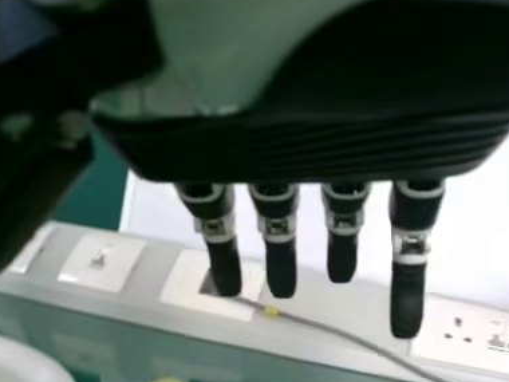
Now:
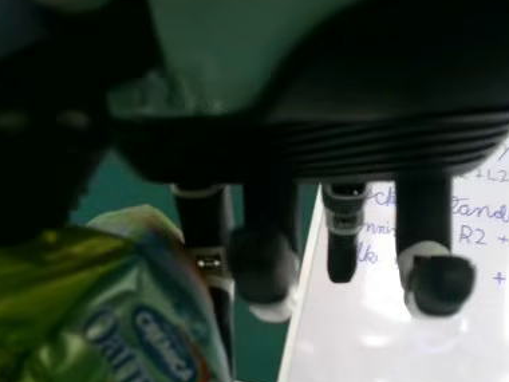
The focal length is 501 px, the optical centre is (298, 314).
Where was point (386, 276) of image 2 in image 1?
hidden
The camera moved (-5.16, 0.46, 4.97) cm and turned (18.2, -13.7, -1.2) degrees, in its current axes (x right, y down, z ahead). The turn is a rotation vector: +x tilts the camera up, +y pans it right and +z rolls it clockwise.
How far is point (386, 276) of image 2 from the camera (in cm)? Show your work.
In image 1: hidden, so can't triangulate
Depth by eye ≈ 61.9 cm
